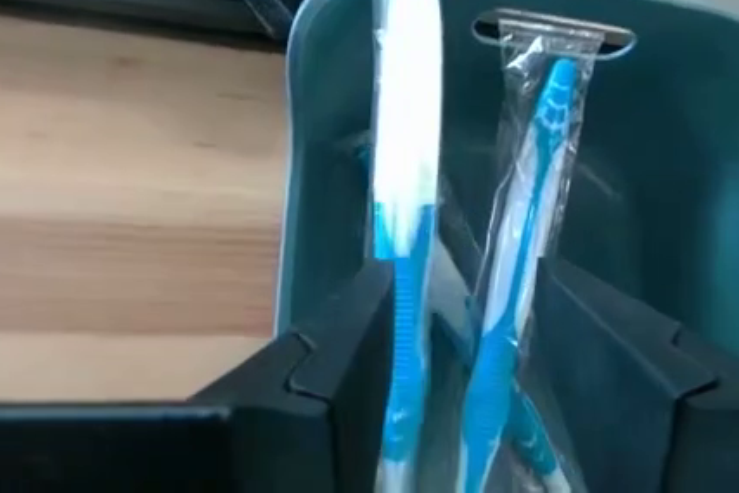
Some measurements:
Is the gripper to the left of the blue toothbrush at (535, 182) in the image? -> Yes
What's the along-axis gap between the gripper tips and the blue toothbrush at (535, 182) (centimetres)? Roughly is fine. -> Approx. 4 cm
